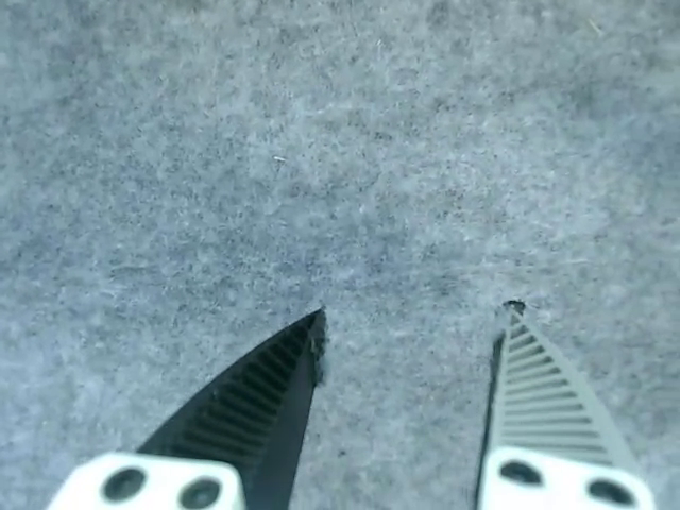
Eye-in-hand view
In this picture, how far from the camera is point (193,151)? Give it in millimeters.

About 145 millimeters from the camera.

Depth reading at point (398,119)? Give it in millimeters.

About 140 millimeters from the camera.

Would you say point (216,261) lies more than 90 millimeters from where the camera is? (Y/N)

Y

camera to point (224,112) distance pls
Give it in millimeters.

Its depth is about 144 millimeters.

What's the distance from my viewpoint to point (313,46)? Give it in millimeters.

Somewhere near 142 millimeters.

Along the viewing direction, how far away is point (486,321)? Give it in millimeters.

That's 140 millimeters.

